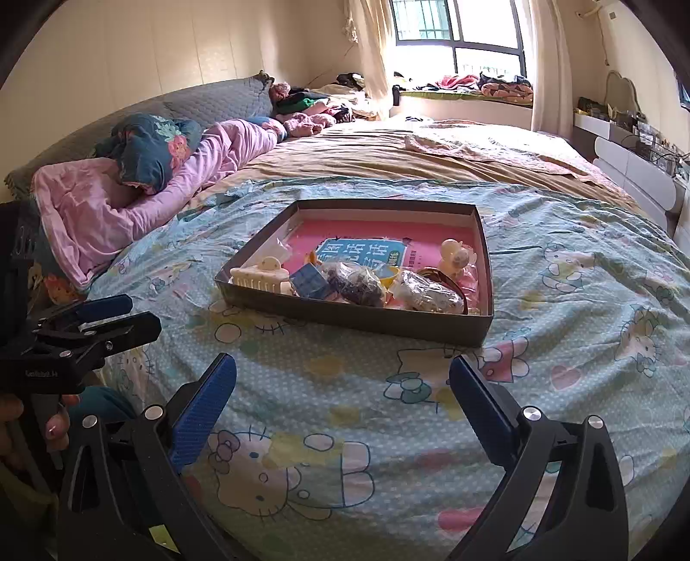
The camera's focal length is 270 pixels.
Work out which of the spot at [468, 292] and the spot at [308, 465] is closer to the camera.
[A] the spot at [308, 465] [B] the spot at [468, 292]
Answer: A
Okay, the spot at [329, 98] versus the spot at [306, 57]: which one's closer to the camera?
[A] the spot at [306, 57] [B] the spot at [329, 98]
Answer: B
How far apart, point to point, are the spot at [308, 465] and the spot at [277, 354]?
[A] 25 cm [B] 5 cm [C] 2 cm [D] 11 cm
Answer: D
